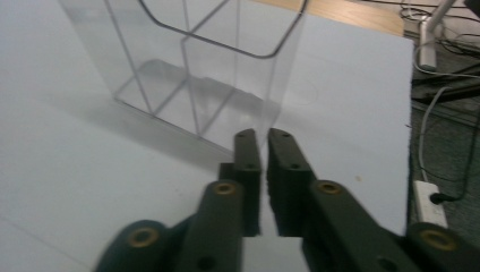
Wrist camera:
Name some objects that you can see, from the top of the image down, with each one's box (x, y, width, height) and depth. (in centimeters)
- black cable: [398, 8, 33, 14], 148.2 cm
- black cable: [438, 40, 42, 19], 130.1 cm
- white cable: [418, 87, 33, 95], 97.5 cm
- black cable: [430, 110, 50, 94], 81.2 cm
- white power strip: [413, 180, 35, 48], 79.4 cm

